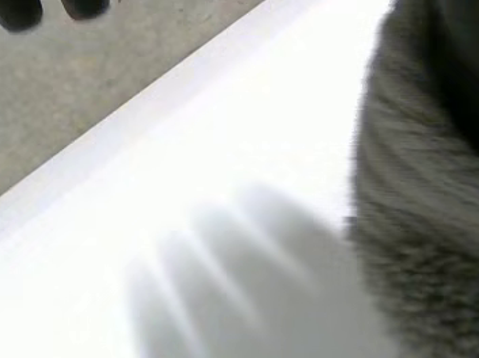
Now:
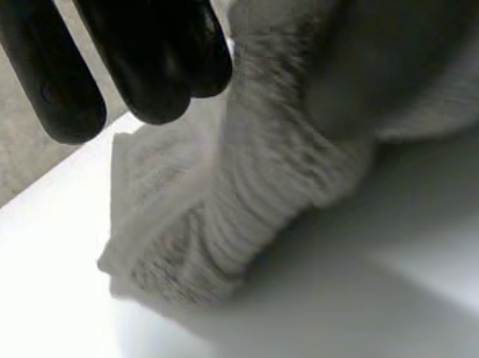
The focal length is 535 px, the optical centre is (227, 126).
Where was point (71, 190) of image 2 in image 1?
[139, 130]
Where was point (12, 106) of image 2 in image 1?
[79, 48]
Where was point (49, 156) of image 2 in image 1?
[112, 98]
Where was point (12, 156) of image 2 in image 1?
[78, 97]
